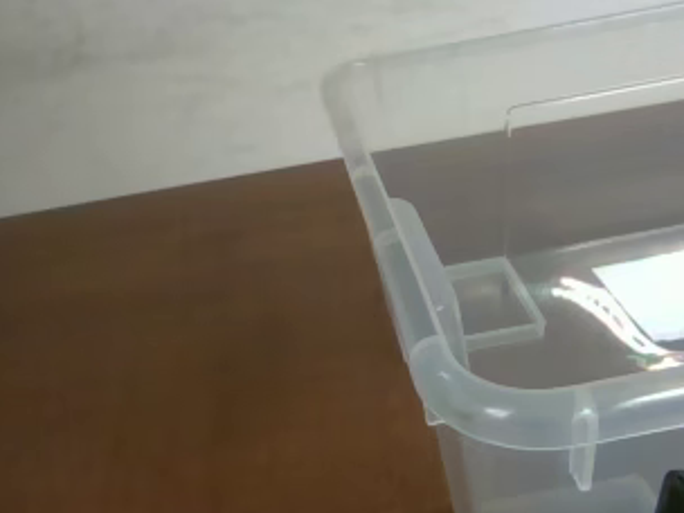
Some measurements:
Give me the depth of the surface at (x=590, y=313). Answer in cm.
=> The depth is 39.9 cm.
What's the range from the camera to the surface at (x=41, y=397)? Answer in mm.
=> Roughly 409 mm from the viewpoint.
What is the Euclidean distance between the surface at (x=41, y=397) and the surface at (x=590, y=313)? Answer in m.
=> ~0.309 m
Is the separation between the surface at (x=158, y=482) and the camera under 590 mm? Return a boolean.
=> true
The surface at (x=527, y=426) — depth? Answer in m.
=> It's 0.181 m away.
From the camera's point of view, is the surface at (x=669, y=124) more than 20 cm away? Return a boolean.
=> true
